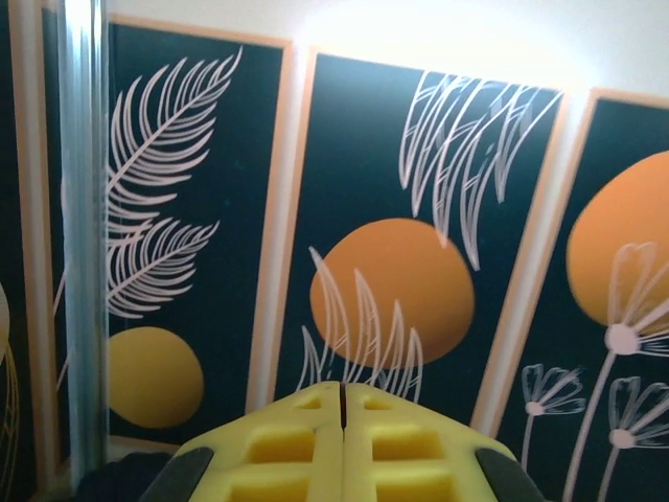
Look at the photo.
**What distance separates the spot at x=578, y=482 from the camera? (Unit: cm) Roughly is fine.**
66

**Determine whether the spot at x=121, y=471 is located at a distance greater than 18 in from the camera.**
Yes

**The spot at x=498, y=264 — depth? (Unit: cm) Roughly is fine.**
56

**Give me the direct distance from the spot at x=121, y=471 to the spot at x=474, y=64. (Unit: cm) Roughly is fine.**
74

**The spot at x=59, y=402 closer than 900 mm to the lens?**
Yes

